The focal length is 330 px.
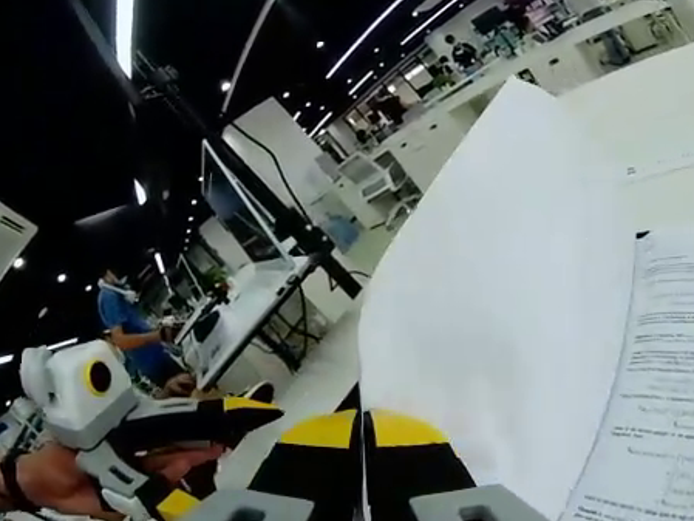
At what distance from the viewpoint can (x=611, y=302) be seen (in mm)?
194

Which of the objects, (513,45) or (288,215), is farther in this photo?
(513,45)

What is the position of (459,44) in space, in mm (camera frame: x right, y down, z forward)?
(1914, -3770, 4516)

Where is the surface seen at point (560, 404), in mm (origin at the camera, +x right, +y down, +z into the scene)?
(143, 95, 170)

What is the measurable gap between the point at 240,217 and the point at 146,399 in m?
0.383

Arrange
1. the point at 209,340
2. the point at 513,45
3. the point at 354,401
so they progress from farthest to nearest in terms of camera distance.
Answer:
1. the point at 513,45
2. the point at 209,340
3. the point at 354,401

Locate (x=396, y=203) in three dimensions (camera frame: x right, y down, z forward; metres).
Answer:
(0.530, -0.618, 3.460)

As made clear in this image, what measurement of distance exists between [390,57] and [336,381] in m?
6.174

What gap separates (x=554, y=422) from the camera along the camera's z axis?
0.538 feet

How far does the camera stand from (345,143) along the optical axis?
17.474 feet

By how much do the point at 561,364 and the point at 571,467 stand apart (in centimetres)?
7.8

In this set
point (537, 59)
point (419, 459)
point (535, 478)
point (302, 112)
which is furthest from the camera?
point (302, 112)

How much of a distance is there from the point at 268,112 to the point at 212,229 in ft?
7.809

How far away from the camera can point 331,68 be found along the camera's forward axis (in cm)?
503.8

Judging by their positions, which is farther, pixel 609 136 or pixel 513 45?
pixel 513 45

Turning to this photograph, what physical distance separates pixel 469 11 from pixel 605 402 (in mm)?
6570

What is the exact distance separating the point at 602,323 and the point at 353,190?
11.303 feet

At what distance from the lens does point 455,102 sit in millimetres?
2322

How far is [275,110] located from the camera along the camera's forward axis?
4.631 meters

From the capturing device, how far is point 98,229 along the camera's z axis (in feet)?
4.291

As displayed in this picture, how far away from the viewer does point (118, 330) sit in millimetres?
1729

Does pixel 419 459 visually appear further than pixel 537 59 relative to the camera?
No

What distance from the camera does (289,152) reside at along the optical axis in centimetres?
447.9
